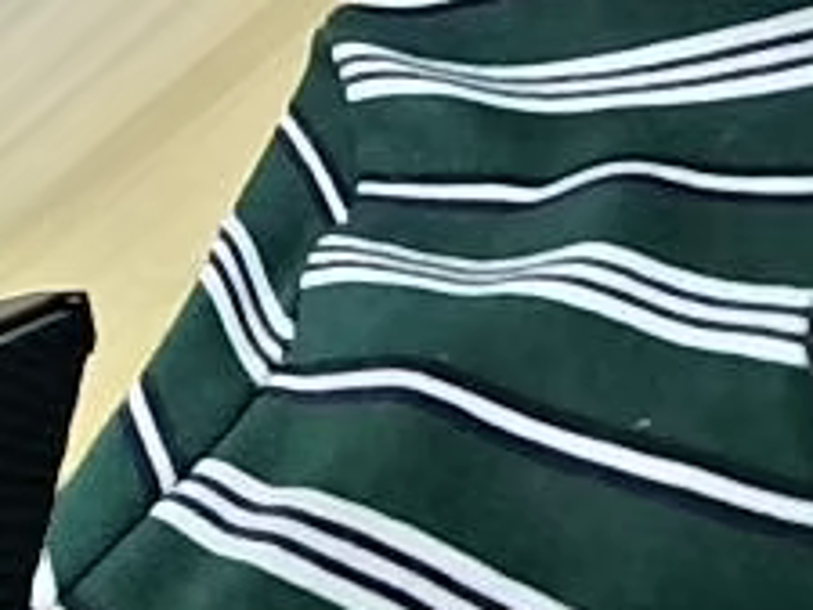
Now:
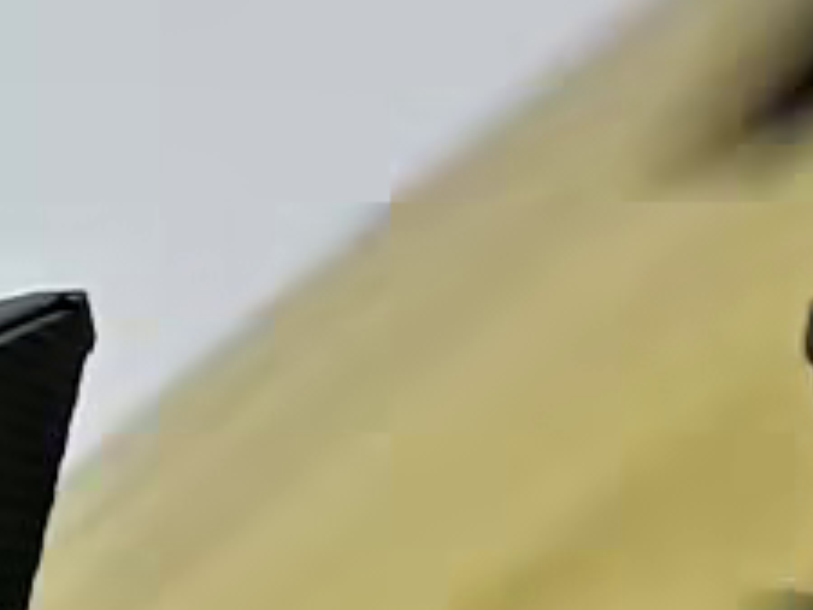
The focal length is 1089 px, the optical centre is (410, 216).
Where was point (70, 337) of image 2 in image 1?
on the gripper
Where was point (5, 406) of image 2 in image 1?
on the gripper
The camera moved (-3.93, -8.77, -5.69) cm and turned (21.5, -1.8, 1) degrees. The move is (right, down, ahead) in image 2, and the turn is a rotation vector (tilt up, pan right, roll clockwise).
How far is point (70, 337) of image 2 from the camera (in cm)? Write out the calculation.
Match in image 1: it moves with the camera, so can't triangulate
Depth by eye ~ 9.3 cm
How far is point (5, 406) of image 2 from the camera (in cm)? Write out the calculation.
Match in image 1: it moves with the camera, so can't triangulate
Depth by eye ~ 8.1 cm
